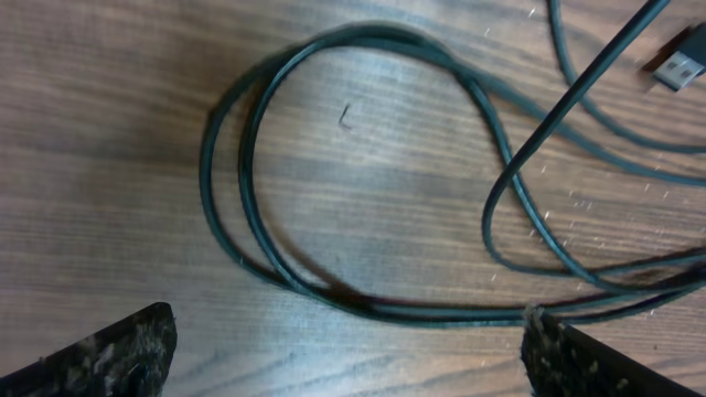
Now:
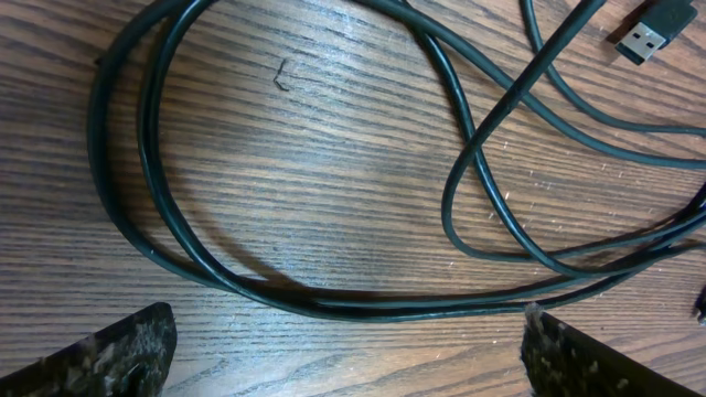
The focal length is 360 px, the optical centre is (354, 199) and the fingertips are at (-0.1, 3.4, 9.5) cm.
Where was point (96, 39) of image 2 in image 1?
[209, 98]
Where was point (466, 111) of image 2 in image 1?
[504, 140]
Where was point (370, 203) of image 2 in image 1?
[419, 221]
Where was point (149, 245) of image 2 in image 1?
[240, 254]
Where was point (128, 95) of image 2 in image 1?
[230, 137]
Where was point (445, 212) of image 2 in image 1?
[485, 229]
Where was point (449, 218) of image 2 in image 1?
[489, 235]
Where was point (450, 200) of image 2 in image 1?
[489, 218]
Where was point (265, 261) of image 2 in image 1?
[329, 270]
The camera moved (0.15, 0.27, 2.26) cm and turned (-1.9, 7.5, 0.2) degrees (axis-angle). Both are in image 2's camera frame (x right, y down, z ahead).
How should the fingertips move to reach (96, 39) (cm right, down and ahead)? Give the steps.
Match in image 1: (209, 98)
Lens distortion: small
With the camera's turn undone = (209, 98) rotated by (1.9, -7.5, -0.2) degrees = (149, 79)
Disparity in x = 149 - 96 = 53 px
Pixels from centre = 149 - 354 = -205 px
Depth = (focal length * move right - pixels from centre * move ahead) / disparity = (360 * 0.15 - (-205) * 2.26) / 53 = (54 - (-463.3)) / 53 = 517.3 / 53 = 9.8 cm
Right of the camera = (x - centre x) * depth / focal length = (96 - 354) * 9.8 / 360 = -7.0 cm
Down from the camera = (y - centre y) * depth / focal length = (39 - 199) * 9.8 / 360 = -4.4 cm
From the fingertips = (right, down, depth) - fingertips = (-7.0, -4.4, 9.8) - (-0.1, 3.4, 9.5) = (-6.9, -7.8, 0.3) cm
Is that point where the fingertips would close? no
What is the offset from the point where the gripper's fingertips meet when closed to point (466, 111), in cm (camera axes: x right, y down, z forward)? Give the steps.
Match in image 1: (504, 140)
Lens distortion: small
With the camera's turn undone = (504, 140) rotated by (1.9, -7.5, -0.2) degrees = (452, 130)
Disparity in y = 130 - 111 = 19 px
Pixels from centre = 130 - 199 = -69 px
Depth = (focal length * move down - pixels from centre * move ahead) / disparity = (360 * 0.27 - (-69) * 2.26) / 19 = (97.2 - (-155.94)) / 19 = 253.14 / 19 = 13.3 cm
Right of the camera = (x - centre x) * depth / focal length = (466 - 354) * 13.3 / 360 = 4.1 cm
Down from the camera = (y - centre y) * depth / focal length = (111 - 199) * 13.3 / 360 = -3.3 cm
From the fingertips = (right, down, depth) - fingertips = (4.1, -3.3, 13.3) - (-0.1, 3.4, 9.5) = (4.2, -6.7, 3.8) cm
Is that point where the fingertips would close? no
